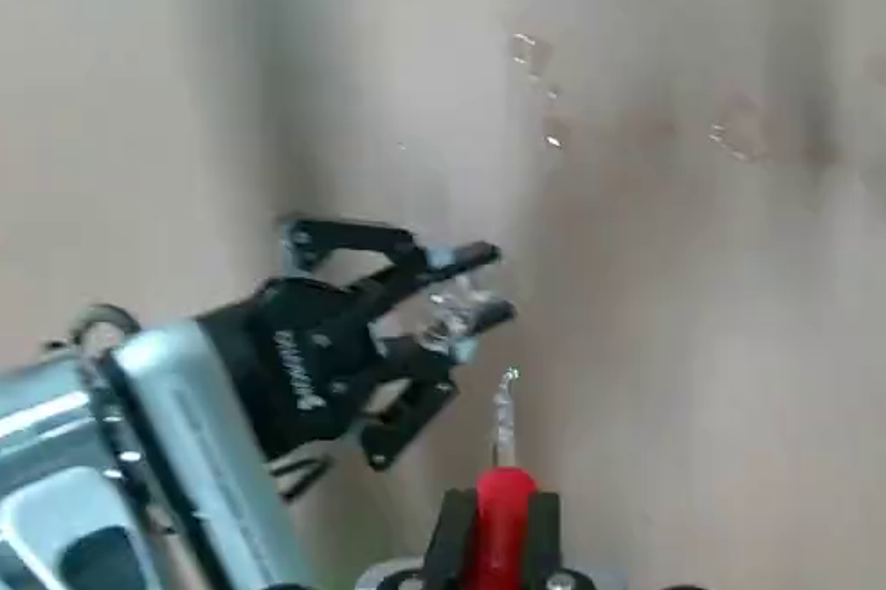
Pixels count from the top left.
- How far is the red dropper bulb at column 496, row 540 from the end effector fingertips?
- 0.014 m
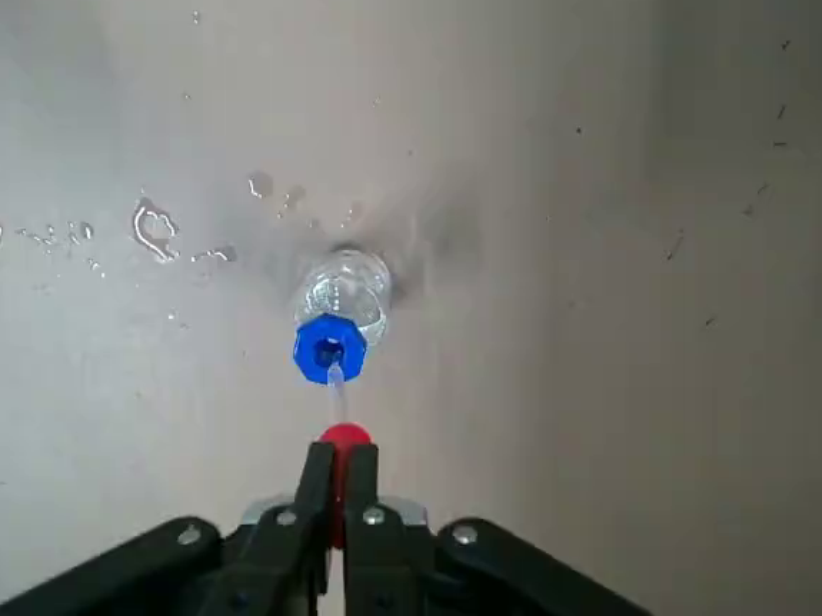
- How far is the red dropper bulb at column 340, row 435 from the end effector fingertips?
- 0.009 m
